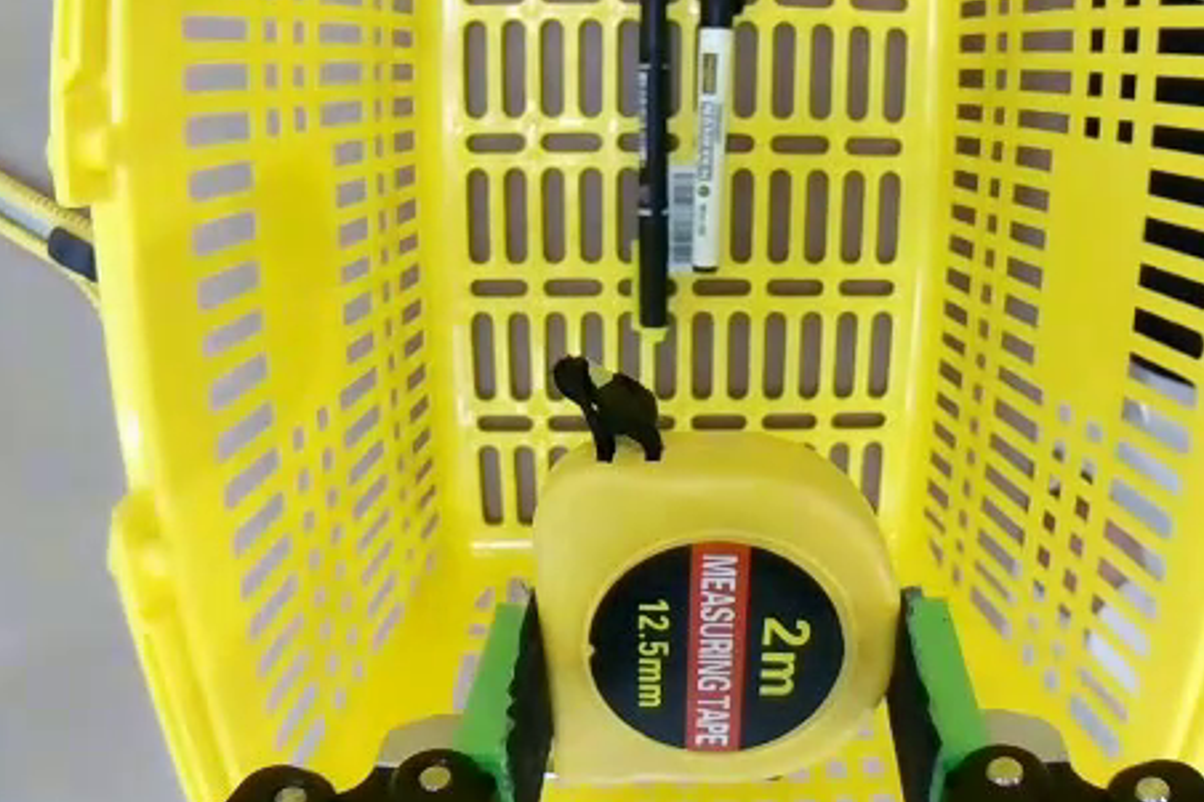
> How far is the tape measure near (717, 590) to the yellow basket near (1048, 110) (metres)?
0.204
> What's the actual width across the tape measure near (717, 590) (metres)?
0.049
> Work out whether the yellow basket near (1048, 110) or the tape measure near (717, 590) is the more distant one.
yellow basket
